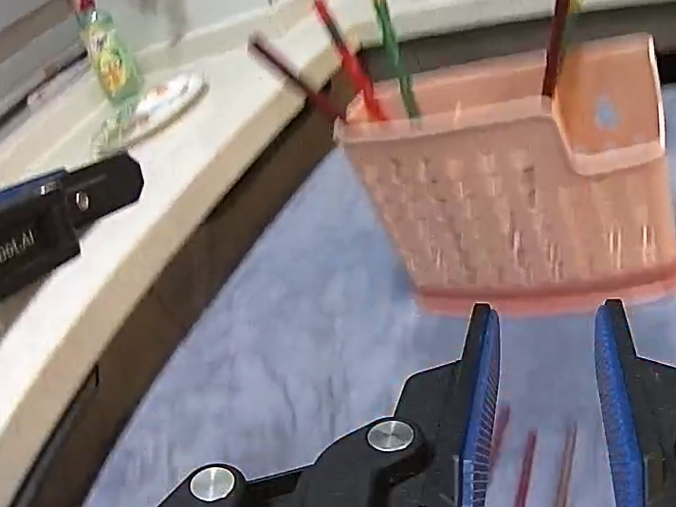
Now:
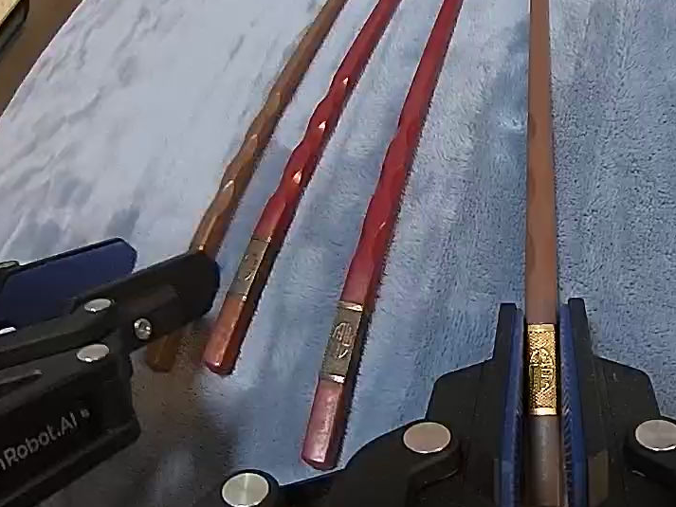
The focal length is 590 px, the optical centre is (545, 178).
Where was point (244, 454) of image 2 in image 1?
out of view
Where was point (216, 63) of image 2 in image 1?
out of view
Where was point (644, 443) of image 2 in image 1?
on the gripper
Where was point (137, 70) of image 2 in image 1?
out of view
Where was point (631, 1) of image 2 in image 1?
out of view
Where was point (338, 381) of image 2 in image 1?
out of view
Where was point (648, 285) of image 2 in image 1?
out of view
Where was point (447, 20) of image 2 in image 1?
out of view
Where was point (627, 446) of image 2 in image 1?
on the gripper
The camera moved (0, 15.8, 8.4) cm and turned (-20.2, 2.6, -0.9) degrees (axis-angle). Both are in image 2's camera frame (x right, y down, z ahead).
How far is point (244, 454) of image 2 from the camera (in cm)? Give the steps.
Match in image 1: out of view, so can't triangulate
Depth by eye ≈ 11.8 cm
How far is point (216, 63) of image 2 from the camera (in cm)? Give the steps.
Match in image 1: out of view, so can't triangulate
Depth by eye ≈ 21.3 cm
